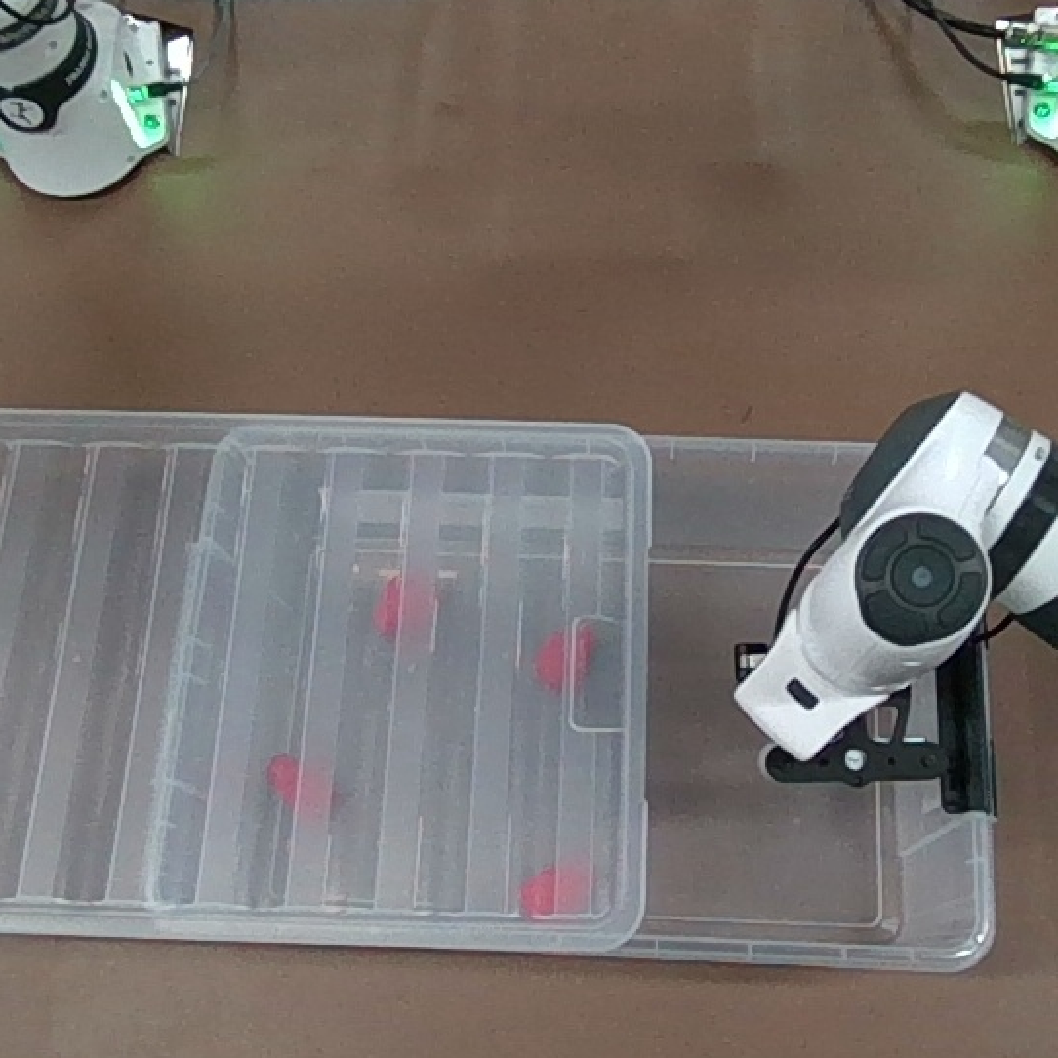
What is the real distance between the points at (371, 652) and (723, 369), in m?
0.484
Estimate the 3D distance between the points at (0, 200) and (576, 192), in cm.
59.7
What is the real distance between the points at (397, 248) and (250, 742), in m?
0.589
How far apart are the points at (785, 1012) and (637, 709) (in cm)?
30.4
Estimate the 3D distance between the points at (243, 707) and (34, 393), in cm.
50.8
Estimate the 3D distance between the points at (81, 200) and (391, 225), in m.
0.327
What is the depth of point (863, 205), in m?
1.287
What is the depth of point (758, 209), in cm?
128.5
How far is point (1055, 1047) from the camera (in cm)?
100.1
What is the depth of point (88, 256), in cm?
128.3
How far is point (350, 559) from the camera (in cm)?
95.7
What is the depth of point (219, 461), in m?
0.988
